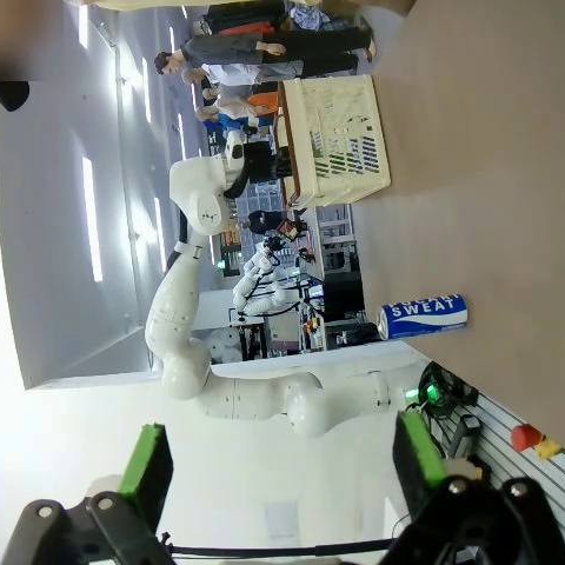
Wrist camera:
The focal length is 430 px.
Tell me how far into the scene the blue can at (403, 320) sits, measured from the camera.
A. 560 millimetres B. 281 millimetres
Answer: A. 560 millimetres
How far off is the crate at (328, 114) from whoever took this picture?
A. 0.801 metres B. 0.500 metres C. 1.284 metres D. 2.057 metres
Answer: A. 0.801 metres
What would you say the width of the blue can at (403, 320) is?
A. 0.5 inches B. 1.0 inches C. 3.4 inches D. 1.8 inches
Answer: D. 1.8 inches
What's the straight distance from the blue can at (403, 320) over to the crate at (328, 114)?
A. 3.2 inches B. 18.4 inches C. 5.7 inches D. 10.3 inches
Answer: B. 18.4 inches
